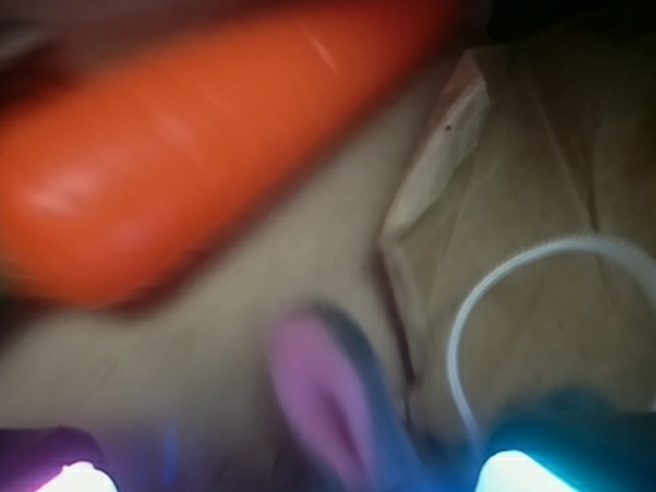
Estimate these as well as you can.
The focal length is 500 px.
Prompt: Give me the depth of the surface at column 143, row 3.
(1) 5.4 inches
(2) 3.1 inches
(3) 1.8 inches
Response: (2) 3.1 inches

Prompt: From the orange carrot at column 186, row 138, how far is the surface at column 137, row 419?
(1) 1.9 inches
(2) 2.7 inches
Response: (1) 1.9 inches

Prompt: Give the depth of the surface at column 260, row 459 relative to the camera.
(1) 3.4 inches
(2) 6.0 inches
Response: (1) 3.4 inches

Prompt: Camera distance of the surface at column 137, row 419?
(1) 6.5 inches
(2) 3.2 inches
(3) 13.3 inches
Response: (2) 3.2 inches

